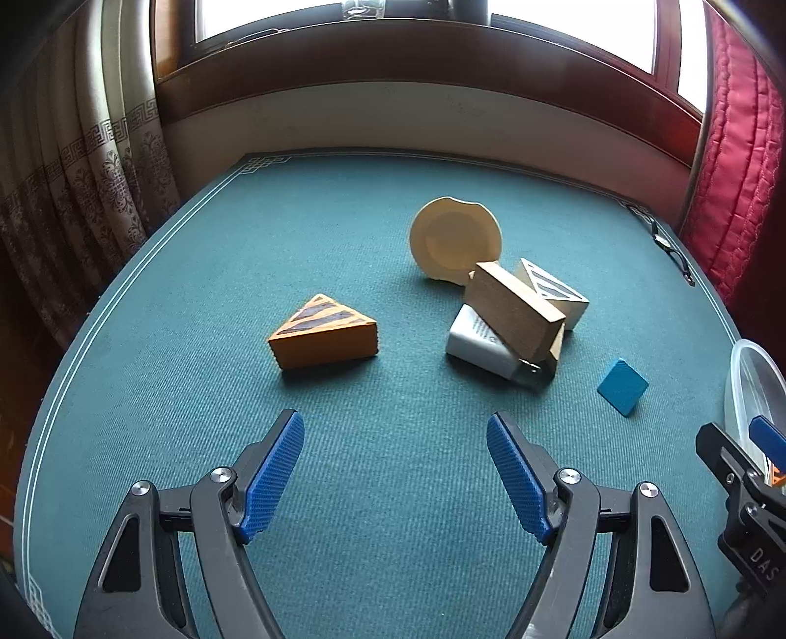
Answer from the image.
Input: If you numbered the orange block at [325, 331] and the blue block at [623, 385] from right to left, which would get number 1: the blue block at [623, 385] or the orange block at [325, 331]?
Output: the blue block
Input: Suppose this photo were printed on window glass so it reads correctly from indoors. Seen from outdoors, is the orange block at [325, 331] to the right or left of the blue block at [623, 385]?
Output: right
